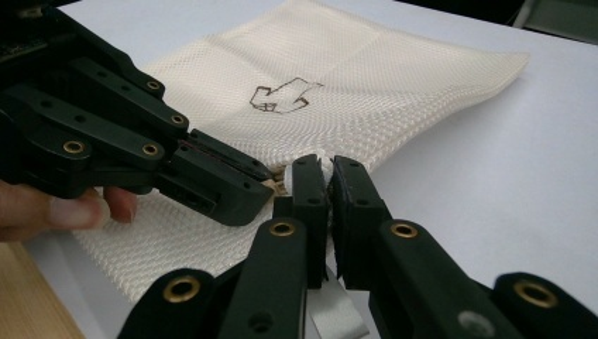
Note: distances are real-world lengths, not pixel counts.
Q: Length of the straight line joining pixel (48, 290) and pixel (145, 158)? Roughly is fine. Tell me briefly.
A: Best guess: 12cm.
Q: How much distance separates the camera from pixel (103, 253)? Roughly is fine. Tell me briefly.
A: Close to 16cm.
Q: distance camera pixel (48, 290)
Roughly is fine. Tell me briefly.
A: About 17cm.
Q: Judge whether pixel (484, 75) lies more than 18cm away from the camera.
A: yes
